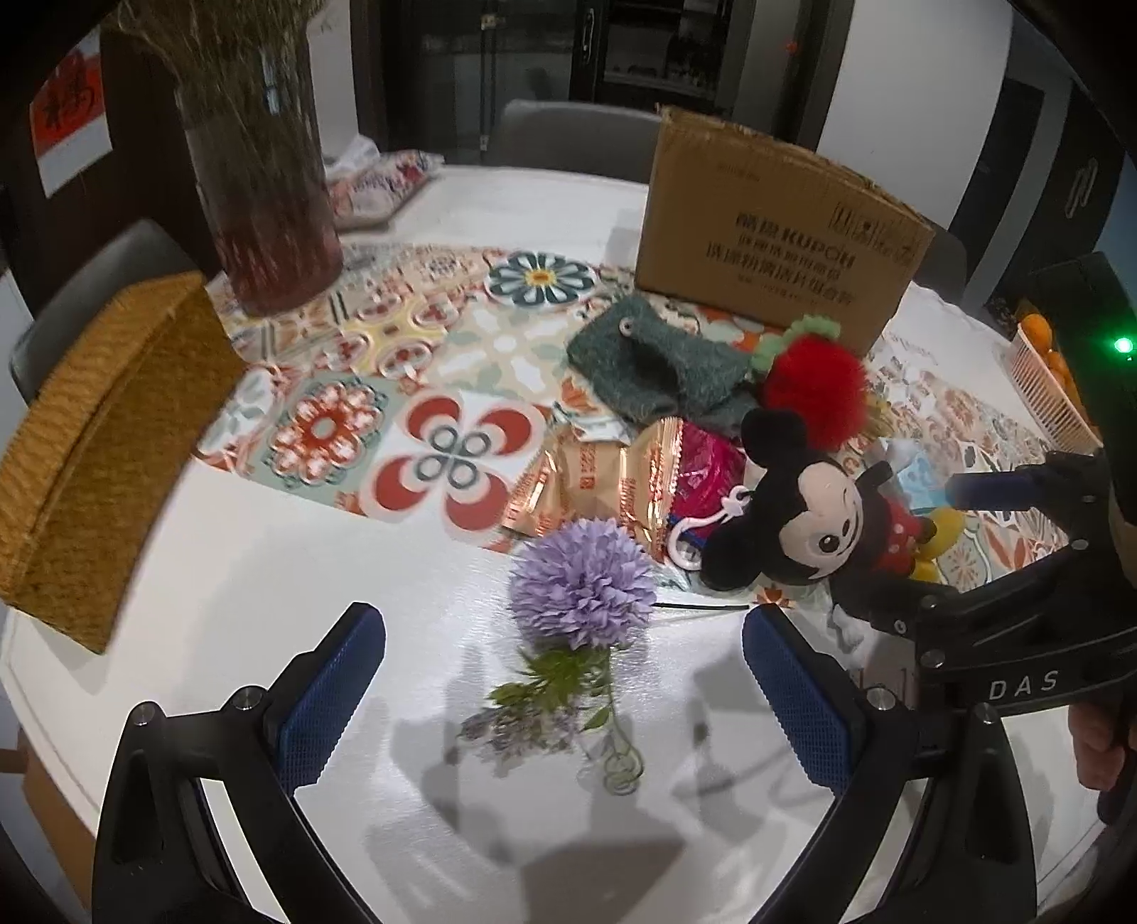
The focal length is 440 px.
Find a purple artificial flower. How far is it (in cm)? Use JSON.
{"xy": [582, 585], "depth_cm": 14.9}
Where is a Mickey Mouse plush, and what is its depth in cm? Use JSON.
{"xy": [811, 521], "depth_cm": 17.6}
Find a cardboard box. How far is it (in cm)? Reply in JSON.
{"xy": [760, 229], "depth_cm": 26.9}
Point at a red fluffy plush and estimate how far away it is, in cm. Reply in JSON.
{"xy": [815, 379], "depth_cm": 23.0}
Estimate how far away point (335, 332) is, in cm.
30.0
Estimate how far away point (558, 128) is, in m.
0.51
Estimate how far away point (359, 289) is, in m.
0.34
